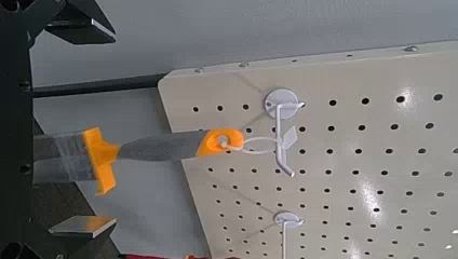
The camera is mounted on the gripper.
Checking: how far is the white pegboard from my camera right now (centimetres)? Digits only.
24.8
